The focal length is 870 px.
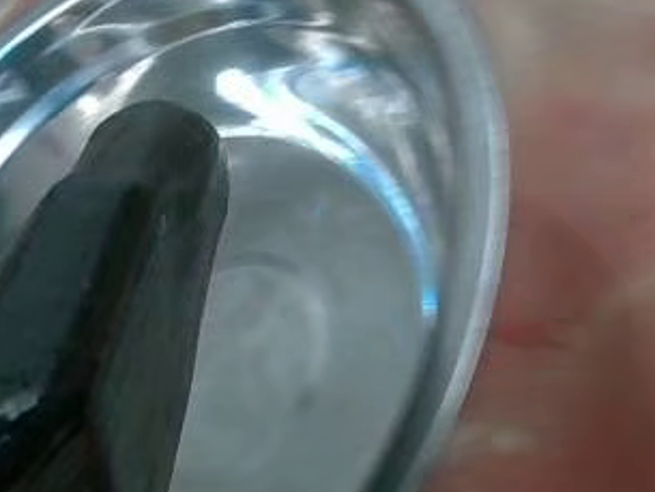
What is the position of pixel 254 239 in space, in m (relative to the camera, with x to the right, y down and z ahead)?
(-0.014, -0.001, 0.170)

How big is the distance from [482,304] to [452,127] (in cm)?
2.6

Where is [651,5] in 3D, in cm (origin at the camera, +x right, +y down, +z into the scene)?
(6.0, -4.5, 15.5)

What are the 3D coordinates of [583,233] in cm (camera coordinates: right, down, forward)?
(4.1, -0.2, 13.6)

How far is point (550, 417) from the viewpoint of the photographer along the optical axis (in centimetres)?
12.4

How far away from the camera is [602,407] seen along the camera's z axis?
0.12m

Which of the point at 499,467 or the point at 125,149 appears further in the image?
the point at 499,467

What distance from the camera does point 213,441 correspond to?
0.15 m

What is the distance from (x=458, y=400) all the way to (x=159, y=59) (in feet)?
0.35

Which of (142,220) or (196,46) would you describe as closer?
(142,220)

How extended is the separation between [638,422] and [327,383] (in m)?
0.05

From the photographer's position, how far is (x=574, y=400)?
12.3 cm

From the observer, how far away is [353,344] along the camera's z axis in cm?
14.7

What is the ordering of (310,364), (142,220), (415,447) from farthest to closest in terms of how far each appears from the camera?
(310,364) → (415,447) → (142,220)

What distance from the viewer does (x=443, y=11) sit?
0.13m

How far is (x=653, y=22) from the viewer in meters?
0.15

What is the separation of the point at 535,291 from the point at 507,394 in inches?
0.68

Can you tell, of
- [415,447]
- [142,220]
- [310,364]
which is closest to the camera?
[142,220]

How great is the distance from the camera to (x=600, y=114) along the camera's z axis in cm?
14.8

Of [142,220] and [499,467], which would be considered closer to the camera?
[142,220]

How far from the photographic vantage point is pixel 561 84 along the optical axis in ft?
0.51

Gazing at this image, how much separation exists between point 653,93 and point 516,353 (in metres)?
0.05
